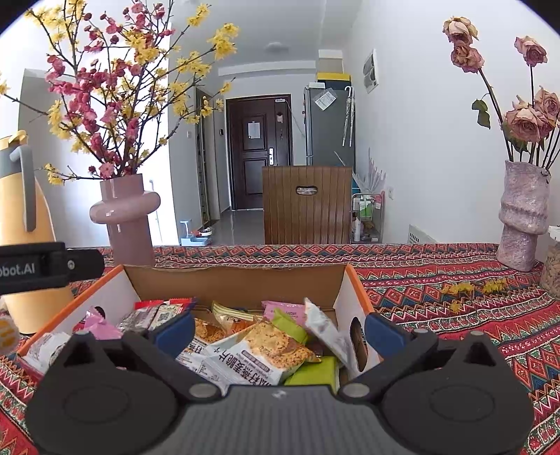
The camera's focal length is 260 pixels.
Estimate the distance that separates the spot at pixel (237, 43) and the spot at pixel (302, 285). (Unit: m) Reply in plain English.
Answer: Just about 3.93 meters.
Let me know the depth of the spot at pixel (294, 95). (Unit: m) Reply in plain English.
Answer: Depth: 3.94 meters.
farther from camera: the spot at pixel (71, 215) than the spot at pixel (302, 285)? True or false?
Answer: true
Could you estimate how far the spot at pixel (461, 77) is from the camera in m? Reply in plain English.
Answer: I'd estimate 0.67 meters.
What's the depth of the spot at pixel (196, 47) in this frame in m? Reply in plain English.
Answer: Depth: 2.54 meters.
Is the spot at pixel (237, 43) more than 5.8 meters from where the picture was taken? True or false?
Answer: false
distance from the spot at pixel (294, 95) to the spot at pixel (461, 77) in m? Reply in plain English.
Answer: About 3.88 meters.
